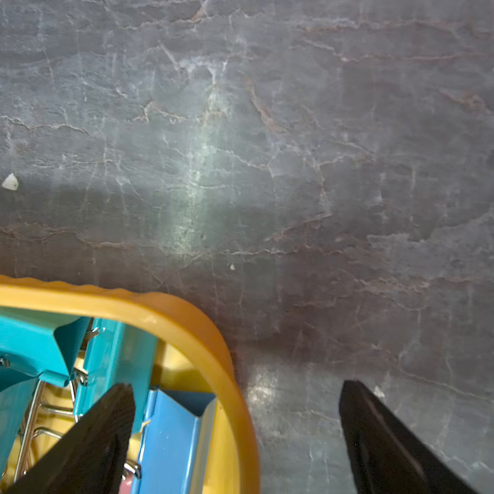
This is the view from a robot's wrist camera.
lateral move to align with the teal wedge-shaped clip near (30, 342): 0.089 metres to the left
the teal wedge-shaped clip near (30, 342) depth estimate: 0.121 metres
